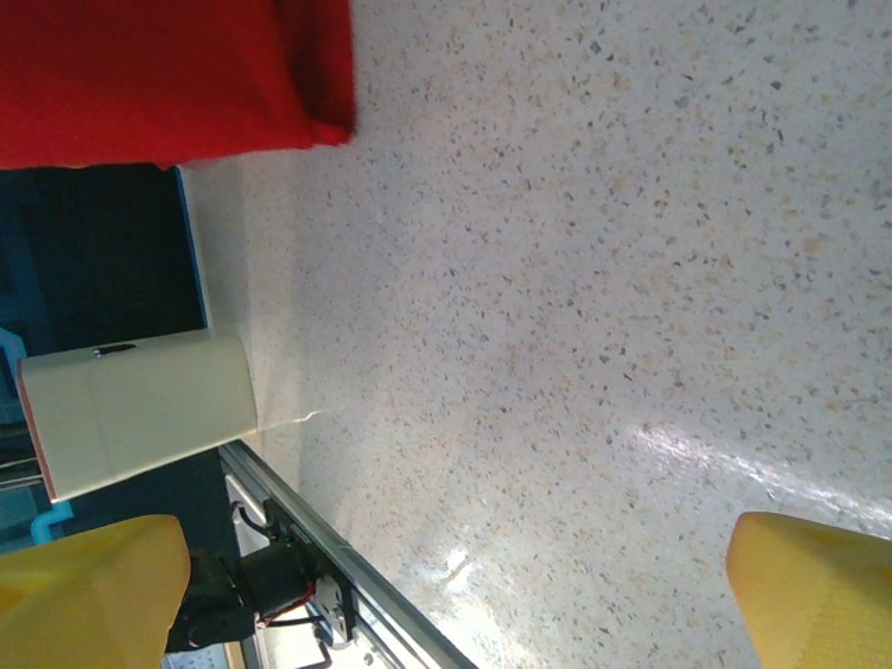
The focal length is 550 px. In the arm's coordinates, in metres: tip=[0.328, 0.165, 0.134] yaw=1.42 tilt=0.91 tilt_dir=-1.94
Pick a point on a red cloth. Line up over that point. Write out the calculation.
Red cloth: pixel (165, 82)
Where the gripper would land: (768, 379)
Error right in the image ≈ -0.253 m
Error up in the image ≈ 0.108 m
Image right, in the arm's axes = (cos(yaw), sin(yaw)) = (cos(1.42), sin(1.42)) = (0.150, 0.989)
Image up, in the arm's axes = (-sin(yaw), cos(yaw)) = (-0.989, 0.150)
Move = error right × image right + error up × image up = -0.253 × (0.150, 0.989) + 0.108 × (-0.989, 0.150) = (-0.145, -0.234) m
New position = tip + move = (0.328, 0.165) + (-0.145, -0.234) = (0.183, -0.069) m
Length of the move = √((-0.145)² + (-0.234)²) = 0.275 m
Already lined up (within 0.02 m)? 0.275 ≥ 0.02, so no
